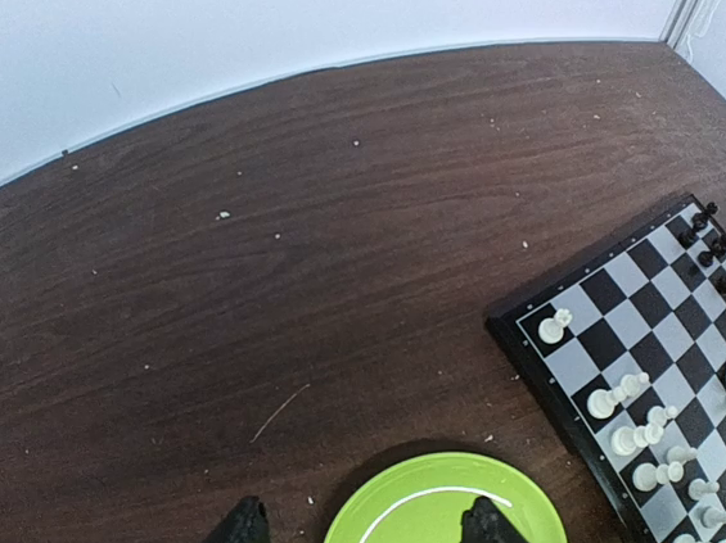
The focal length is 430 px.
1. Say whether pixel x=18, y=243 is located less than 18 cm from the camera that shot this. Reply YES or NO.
NO
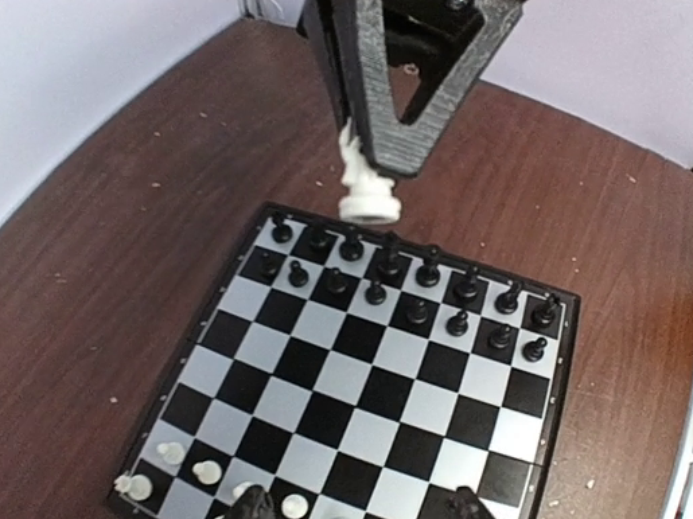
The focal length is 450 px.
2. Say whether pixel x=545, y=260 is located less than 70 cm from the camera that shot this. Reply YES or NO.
YES
